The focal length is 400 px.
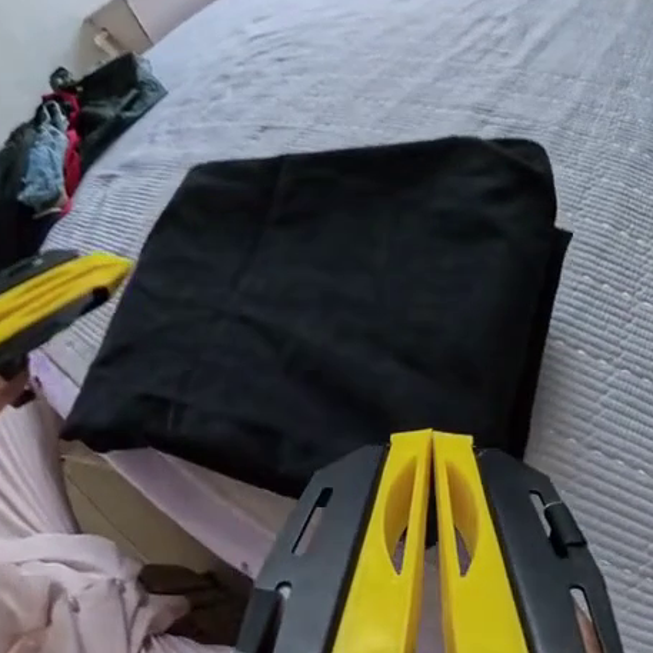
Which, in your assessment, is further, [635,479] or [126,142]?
[126,142]

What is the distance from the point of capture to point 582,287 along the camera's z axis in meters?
0.315

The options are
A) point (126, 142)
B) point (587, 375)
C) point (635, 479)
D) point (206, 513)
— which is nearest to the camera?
point (635, 479)

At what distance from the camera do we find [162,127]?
82.0cm

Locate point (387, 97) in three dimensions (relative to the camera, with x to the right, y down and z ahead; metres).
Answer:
(0.074, -0.359, 0.583)

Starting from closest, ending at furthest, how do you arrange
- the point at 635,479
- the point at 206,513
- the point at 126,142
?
the point at 635,479
the point at 206,513
the point at 126,142

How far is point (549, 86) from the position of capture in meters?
0.498

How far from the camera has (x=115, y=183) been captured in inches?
29.71

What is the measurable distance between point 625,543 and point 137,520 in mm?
1087

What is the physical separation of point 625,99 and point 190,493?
76.0cm

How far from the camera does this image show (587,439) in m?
0.251

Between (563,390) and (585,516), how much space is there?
0.103m

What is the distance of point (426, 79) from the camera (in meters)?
0.586

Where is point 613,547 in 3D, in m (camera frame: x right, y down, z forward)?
(0.205, 0.155, 0.204)

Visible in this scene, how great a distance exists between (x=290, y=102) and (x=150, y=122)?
0.417 metres

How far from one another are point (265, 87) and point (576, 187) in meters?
0.616

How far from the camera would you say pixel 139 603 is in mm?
444

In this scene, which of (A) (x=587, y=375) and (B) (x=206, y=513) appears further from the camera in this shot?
(B) (x=206, y=513)

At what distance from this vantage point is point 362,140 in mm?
537

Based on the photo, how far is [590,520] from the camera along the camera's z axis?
8.71 inches

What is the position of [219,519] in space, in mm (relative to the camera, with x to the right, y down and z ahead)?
(-113, 178, 358)

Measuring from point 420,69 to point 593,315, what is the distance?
53.4cm
